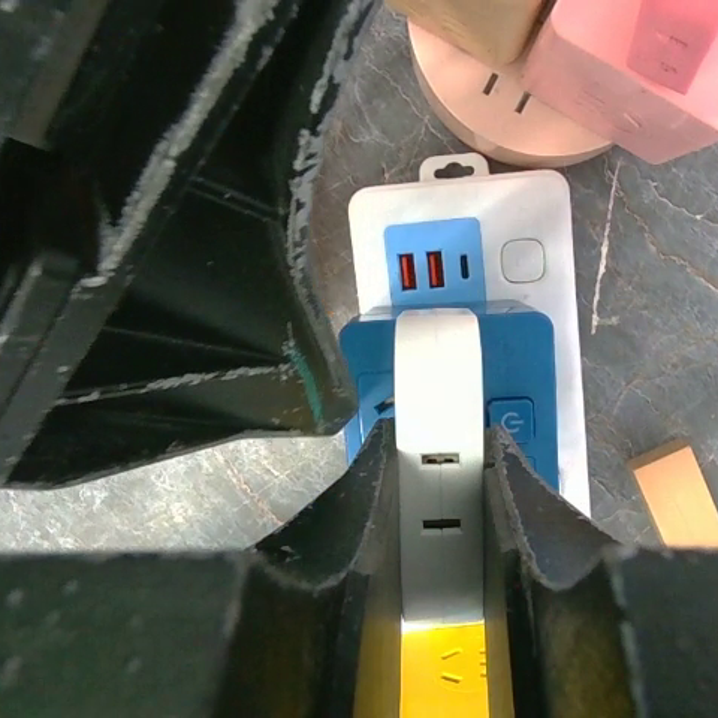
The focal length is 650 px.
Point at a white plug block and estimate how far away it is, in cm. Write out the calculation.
Location: (436, 332)
Endpoints: (436, 308), (446, 622)
Apparent size = sqrt((446 - 436)^2 + (622 - 308)^2) = 314 px
True size: about 6.1 cm
Distance = focal length * true size / apparent size = 650 * 6.1 / 314 = 12.6 cm
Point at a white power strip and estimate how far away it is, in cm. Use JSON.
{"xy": [515, 202], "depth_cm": 22.6}
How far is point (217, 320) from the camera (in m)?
0.114
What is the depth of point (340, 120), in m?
0.250
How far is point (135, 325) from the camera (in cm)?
10.6
